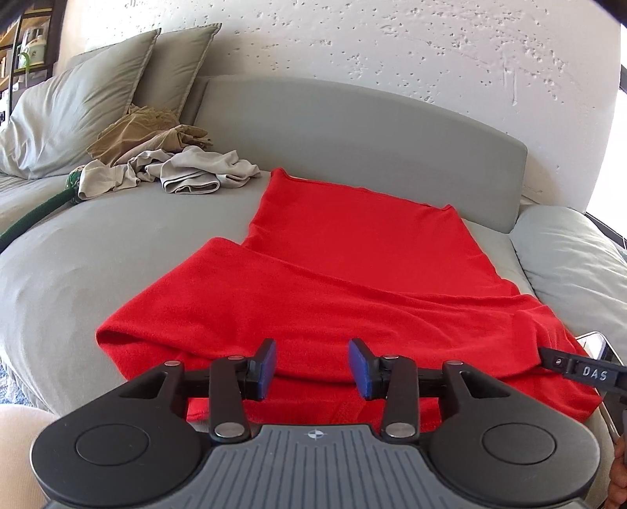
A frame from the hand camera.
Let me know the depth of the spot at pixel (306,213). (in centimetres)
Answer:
44.1cm.
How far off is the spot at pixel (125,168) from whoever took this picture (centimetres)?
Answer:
47.5cm.
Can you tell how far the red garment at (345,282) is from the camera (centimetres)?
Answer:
25.6cm.
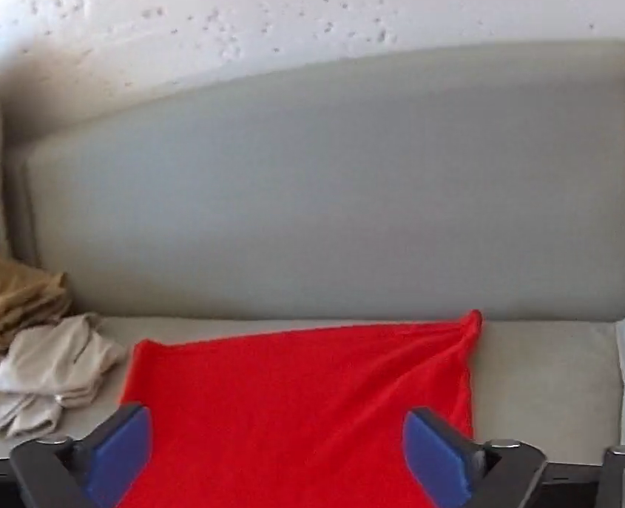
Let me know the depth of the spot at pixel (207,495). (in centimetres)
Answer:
45.3cm.
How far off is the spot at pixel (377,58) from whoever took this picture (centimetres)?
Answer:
59.5cm.
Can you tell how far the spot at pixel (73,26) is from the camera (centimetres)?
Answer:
74.6cm.
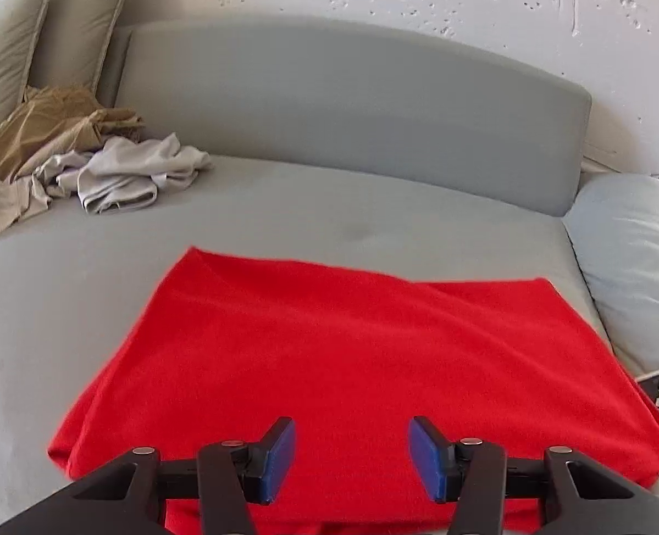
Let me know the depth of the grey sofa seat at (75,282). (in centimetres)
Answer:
33.7cm.
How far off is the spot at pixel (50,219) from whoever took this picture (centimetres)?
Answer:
44.2cm.
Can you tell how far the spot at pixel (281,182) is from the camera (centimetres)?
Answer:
56.9cm.
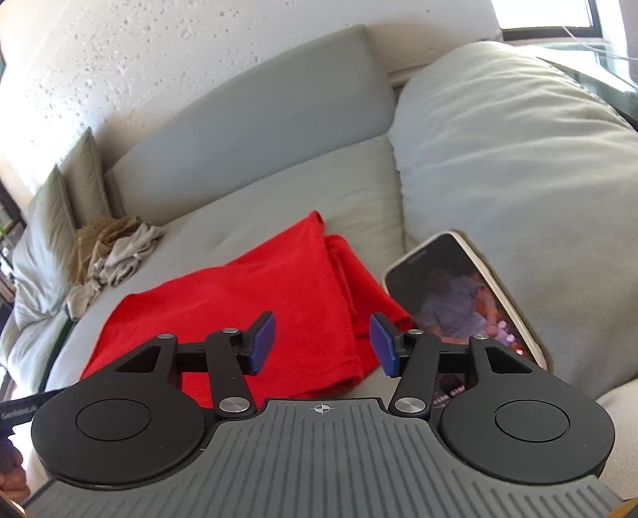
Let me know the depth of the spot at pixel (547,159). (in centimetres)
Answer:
18.9cm.
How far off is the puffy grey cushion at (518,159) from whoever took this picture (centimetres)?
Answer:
21.4cm.
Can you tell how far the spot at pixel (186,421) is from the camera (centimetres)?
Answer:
4.9cm.
